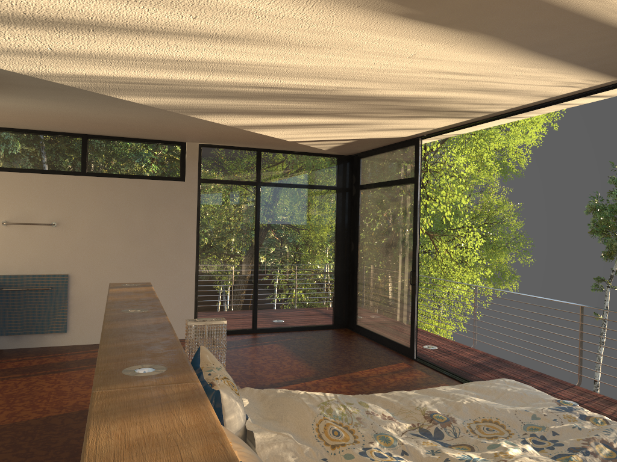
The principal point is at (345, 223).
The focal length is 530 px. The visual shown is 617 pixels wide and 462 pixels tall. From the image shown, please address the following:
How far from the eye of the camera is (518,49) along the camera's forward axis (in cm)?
225

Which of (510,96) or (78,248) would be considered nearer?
(510,96)

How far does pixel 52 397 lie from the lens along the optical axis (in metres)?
4.38

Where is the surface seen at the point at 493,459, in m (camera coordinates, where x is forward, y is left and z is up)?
(2.01, -0.56, -0.89)

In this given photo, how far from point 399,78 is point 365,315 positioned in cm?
494

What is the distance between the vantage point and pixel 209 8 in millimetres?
1383

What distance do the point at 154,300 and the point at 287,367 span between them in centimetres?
241

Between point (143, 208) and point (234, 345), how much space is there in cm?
200

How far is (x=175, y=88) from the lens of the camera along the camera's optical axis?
87.8 inches

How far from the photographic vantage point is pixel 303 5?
4.73ft

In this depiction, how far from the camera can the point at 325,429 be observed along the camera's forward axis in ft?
6.95

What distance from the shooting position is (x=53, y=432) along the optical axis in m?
3.67

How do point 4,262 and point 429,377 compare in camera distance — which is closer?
point 429,377

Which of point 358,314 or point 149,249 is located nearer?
point 149,249

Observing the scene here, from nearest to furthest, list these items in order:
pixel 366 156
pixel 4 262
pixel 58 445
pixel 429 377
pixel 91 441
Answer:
pixel 91 441
pixel 58 445
pixel 429 377
pixel 4 262
pixel 366 156

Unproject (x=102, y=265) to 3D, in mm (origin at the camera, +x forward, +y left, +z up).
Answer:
(6309, 2887, -505)

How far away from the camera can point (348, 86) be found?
2622mm

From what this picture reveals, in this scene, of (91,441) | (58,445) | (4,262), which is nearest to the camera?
(91,441)

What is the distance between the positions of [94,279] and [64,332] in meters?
0.67

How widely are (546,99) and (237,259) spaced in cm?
446

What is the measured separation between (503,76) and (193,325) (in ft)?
7.61

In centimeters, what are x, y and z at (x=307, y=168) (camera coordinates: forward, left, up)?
(742, 53, 76)

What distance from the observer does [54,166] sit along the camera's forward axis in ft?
20.3
